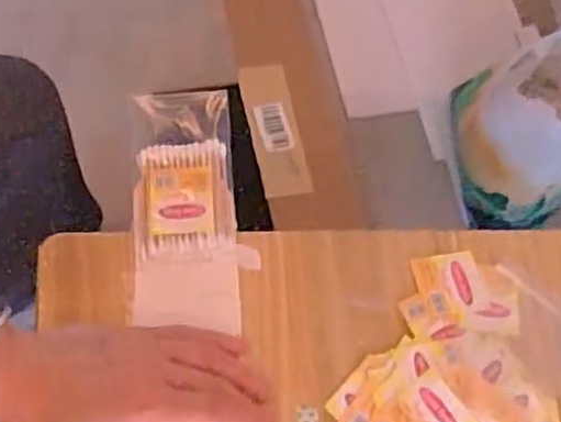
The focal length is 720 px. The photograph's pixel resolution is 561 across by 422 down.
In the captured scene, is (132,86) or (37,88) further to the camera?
(132,86)

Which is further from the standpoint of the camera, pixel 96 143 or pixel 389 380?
pixel 96 143

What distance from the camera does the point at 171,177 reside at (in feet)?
1.54

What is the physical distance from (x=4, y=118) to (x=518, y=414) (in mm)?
414

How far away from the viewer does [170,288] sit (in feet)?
1.49

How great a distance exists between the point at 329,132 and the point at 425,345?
2.907ft

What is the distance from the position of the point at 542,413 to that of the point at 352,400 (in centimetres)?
11.7

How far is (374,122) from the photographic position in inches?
53.49

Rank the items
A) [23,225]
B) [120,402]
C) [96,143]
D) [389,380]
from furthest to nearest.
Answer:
[96,143] > [23,225] > [389,380] > [120,402]

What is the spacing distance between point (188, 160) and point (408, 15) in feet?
4.39

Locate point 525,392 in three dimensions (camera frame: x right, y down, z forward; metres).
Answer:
(0.148, 0.112, 0.476)

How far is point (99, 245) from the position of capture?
17.67 inches

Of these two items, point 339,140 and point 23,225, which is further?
point 339,140

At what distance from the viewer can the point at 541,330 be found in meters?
0.50

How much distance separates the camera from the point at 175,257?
457mm

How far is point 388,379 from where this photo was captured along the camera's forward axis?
46.2 centimetres

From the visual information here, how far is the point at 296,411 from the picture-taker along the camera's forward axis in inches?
17.67

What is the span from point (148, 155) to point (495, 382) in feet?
0.86

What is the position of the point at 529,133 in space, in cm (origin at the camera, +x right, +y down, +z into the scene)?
(34.8, -11.2, 108.0)

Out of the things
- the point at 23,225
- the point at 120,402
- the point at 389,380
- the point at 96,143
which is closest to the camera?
the point at 120,402

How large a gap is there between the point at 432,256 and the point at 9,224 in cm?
29.9

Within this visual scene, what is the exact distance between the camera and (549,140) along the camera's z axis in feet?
3.49

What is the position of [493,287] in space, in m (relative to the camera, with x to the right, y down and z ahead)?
(0.138, 0.050, 0.504)
